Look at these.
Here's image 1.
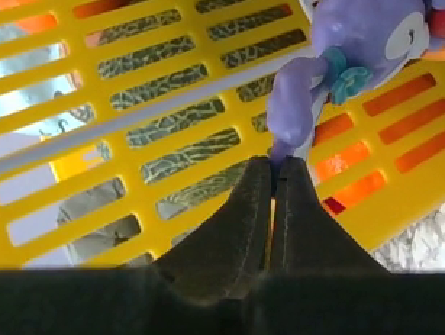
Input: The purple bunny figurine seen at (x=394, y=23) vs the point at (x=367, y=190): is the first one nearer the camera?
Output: yes
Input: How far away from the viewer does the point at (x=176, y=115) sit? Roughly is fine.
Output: It's roughly 237 mm from the lens.
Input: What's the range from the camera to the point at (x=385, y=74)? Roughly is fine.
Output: 144 mm.
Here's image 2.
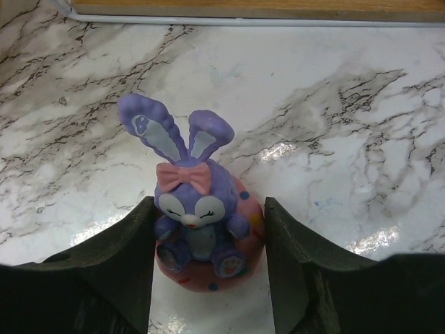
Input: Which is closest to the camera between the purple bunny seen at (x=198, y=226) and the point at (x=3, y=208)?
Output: The purple bunny seen at (x=198, y=226) is closer.
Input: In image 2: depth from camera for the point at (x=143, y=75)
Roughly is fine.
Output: 178 mm.
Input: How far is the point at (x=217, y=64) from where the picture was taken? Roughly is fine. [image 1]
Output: Depth: 244 mm.
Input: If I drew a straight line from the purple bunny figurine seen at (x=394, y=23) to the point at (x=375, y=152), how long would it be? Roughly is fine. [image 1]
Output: Somewhere around 112 mm.
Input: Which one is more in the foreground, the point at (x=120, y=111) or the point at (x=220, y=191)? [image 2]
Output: The point at (x=120, y=111), I think.
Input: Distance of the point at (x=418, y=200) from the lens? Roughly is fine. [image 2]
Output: It's about 152 mm away.
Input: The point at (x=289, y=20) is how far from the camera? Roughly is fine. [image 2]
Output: 168 mm, roughly.
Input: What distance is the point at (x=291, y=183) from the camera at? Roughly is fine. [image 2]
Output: The point at (x=291, y=183) sits about 160 mm away.
